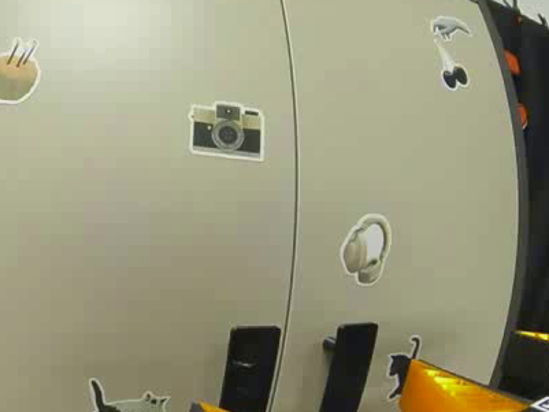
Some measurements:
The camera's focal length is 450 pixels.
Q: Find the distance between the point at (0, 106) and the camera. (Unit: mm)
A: 211 mm
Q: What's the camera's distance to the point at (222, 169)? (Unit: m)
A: 0.268 m
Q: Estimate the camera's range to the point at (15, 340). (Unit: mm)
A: 206 mm
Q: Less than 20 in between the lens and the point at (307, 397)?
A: yes
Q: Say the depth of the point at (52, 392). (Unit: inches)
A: 8.4 in
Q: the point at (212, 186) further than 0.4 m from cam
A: no
